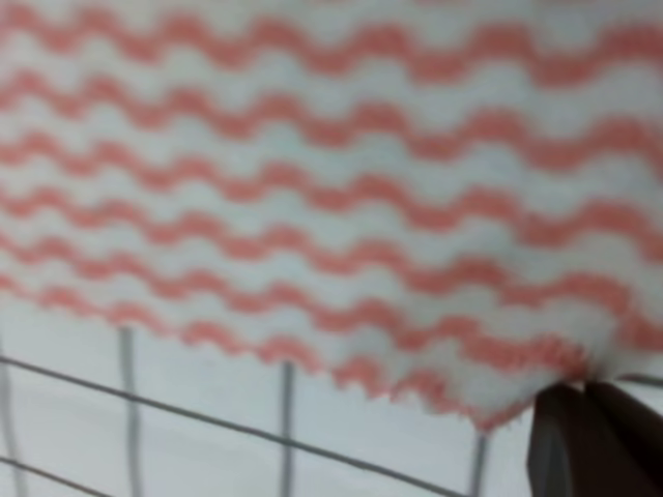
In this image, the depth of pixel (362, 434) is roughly 16.3 centimetres.
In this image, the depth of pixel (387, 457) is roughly 16.3 centimetres.
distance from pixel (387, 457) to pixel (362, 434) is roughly 0.9 centimetres
